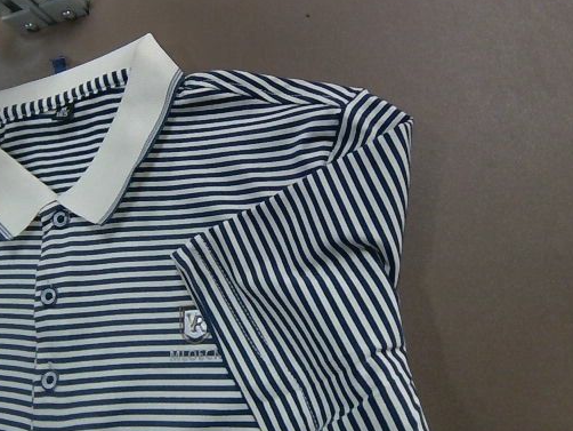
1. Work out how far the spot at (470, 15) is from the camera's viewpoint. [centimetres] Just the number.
30.1
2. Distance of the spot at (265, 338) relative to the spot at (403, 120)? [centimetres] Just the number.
14.2
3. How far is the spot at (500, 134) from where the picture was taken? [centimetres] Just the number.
28.1
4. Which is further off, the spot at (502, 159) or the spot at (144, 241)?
spot at (144, 241)
